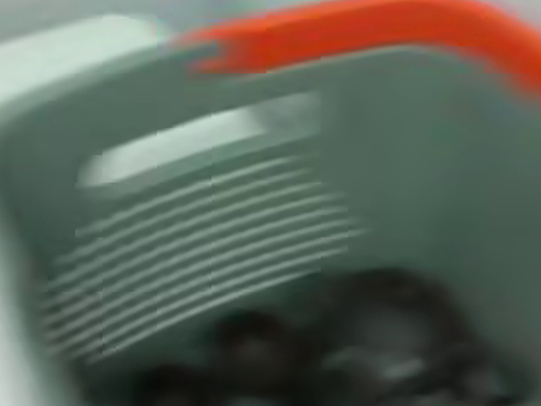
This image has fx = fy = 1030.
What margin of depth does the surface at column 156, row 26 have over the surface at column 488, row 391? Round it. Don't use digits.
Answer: Eleven inches
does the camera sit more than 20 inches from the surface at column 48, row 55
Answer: Yes
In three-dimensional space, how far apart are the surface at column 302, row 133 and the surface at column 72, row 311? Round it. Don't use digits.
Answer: Five inches
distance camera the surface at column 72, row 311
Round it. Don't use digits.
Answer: Eighteen inches
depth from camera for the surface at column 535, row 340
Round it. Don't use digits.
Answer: Twenty inches
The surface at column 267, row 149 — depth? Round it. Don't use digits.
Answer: Eighteen inches
